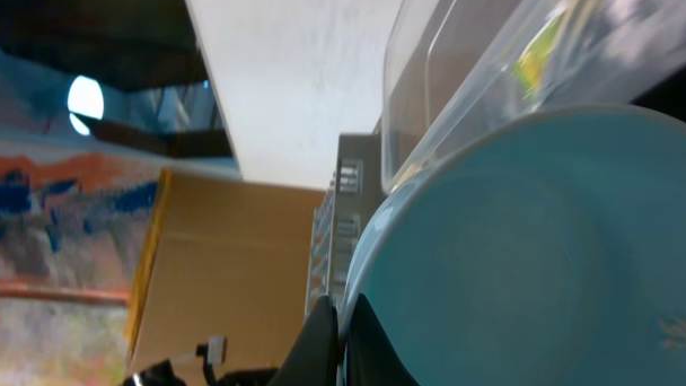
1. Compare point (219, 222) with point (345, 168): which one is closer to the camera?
point (345, 168)
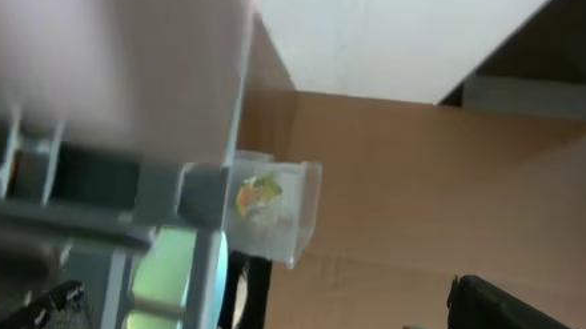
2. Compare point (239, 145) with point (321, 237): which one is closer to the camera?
point (239, 145)
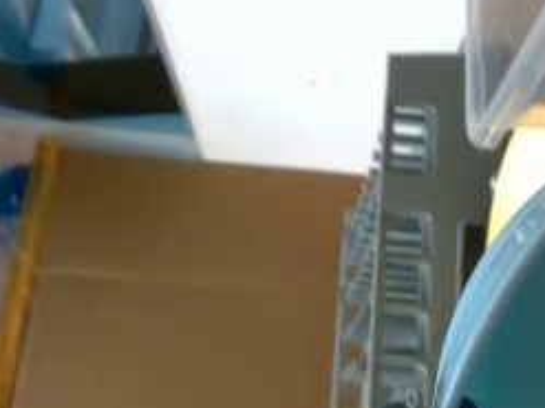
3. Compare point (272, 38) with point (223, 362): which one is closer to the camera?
point (272, 38)
